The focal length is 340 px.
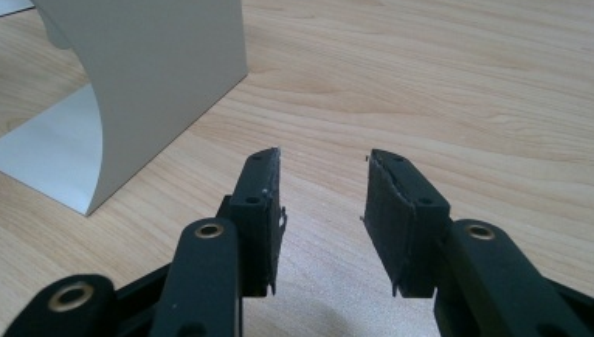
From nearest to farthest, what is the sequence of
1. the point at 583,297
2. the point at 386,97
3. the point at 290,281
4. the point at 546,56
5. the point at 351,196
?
1. the point at 583,297
2. the point at 290,281
3. the point at 351,196
4. the point at 386,97
5. the point at 546,56

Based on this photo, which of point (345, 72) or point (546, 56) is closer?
point (345, 72)

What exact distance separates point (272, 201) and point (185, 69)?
0.13 m

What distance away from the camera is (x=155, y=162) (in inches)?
7.01

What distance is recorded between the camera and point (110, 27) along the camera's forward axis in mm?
140

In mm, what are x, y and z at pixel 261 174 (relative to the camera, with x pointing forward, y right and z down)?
(88, -9, 2)

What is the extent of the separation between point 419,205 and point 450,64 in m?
0.22

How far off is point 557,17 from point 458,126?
0.741 feet

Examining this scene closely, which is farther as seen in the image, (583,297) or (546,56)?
(546,56)

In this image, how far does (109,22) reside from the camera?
0.454 ft

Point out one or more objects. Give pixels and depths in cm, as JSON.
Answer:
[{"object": "rack", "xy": [140, 66], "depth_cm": 15.7}]

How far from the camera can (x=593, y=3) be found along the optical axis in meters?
0.34

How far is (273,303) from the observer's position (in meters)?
0.13

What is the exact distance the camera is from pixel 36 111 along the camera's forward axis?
0.670ft

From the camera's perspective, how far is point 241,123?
20.0 cm

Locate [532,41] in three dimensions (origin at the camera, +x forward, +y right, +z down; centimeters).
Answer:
(28.5, 20.2, -10.9)

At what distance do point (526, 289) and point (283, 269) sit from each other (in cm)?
9.7

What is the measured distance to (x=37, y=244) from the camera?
0.14m
